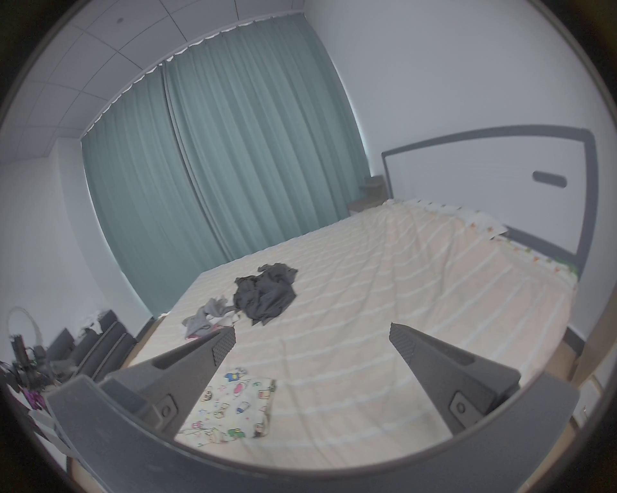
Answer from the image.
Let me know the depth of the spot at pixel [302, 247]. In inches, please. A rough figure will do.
Approximately 46 inches.

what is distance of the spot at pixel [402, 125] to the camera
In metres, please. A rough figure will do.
Estimated at 0.91 metres.

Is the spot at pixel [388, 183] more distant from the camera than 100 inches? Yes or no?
No

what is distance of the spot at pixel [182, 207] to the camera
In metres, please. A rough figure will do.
The depth is 1.43 metres.

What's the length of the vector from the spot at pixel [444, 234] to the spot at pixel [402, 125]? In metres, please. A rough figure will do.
Estimated: 0.89 metres.

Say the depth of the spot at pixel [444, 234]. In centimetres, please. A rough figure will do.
Roughly 54 centimetres from the viewpoint.

